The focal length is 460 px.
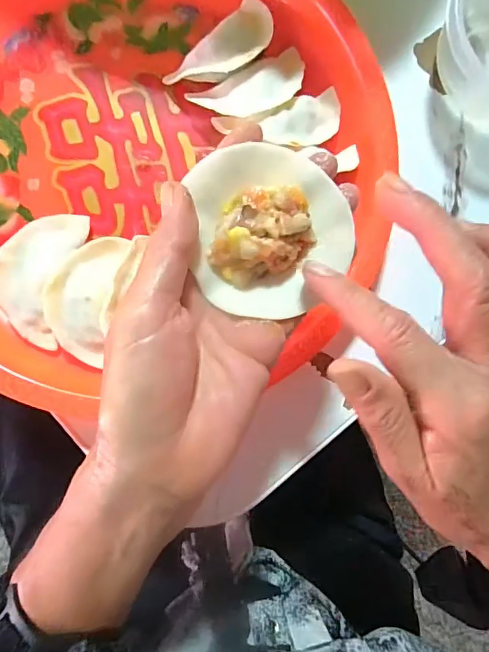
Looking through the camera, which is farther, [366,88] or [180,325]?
[366,88]

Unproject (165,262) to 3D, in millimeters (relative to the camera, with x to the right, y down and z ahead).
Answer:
(-31, -25, 187)

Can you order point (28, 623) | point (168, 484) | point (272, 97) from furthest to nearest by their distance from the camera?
1. point (272, 97)
2. point (28, 623)
3. point (168, 484)

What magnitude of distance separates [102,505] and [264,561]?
0.657 ft

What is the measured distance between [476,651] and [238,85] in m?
0.500

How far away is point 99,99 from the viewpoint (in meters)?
0.291

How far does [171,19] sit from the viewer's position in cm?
29.7

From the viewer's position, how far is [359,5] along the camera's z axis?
31.0 centimetres

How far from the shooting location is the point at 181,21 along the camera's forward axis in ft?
0.976

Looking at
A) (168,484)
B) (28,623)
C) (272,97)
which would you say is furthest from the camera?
(272,97)

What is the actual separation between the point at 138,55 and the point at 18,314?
17.2 centimetres

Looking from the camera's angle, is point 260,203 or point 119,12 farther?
point 119,12

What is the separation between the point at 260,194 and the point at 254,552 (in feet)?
0.871

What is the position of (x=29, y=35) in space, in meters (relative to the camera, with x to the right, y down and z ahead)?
(-0.126, -0.171, 0.294)

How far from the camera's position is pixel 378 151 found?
285 mm

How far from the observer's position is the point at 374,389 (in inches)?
6.59

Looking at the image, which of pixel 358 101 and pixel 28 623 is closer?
pixel 28 623

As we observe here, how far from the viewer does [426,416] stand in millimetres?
173

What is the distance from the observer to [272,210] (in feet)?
0.655

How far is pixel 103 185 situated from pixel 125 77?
0.218ft

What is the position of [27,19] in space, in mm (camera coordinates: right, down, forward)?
(-126, -179, 292)

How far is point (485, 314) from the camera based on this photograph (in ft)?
0.528

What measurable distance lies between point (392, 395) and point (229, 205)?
108 millimetres
